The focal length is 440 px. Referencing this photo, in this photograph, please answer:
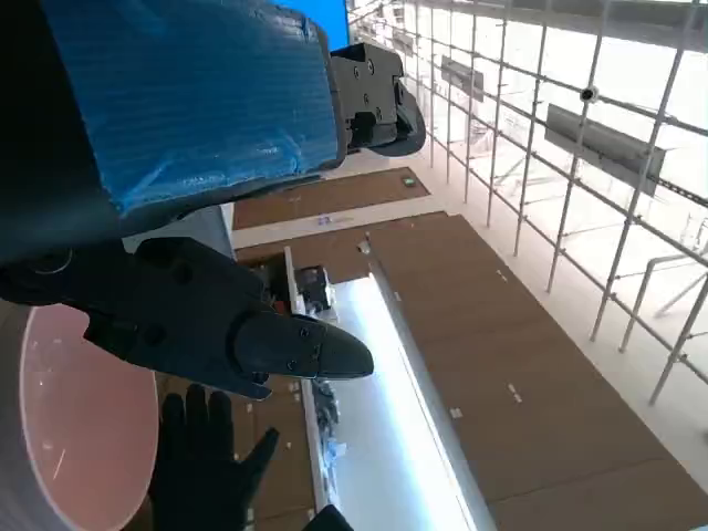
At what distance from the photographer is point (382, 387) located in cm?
290.8

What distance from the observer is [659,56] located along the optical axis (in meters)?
2.363

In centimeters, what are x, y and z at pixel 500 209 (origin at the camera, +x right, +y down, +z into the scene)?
(140.7, -55.8, 411.9)

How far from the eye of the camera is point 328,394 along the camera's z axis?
9.514ft

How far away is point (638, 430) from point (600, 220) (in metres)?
1.492

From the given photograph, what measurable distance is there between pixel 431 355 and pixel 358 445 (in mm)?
701

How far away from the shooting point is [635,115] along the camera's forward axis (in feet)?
8.413

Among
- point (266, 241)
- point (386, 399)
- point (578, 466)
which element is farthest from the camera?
point (266, 241)

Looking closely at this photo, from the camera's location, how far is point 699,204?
2302 millimetres

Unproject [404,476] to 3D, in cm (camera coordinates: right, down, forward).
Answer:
(29.1, 117.0, 242.8)

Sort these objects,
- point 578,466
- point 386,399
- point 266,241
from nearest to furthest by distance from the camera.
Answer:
1. point 578,466
2. point 386,399
3. point 266,241

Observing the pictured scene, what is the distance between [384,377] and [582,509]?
4.506ft

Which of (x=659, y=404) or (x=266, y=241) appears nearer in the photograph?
(x=659, y=404)

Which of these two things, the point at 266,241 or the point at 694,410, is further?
the point at 266,241

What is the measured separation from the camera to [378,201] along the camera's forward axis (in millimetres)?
4645

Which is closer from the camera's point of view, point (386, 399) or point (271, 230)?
point (386, 399)

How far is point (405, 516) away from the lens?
2.263 metres

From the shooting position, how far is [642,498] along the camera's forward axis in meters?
1.918

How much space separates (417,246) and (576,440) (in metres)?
1.965

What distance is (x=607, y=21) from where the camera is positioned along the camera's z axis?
2.564 meters

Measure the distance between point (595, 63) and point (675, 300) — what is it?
1.552 meters

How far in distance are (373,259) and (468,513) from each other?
2054 mm

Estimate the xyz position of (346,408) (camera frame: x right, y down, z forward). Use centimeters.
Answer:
(-3.8, 91.2, 281.4)
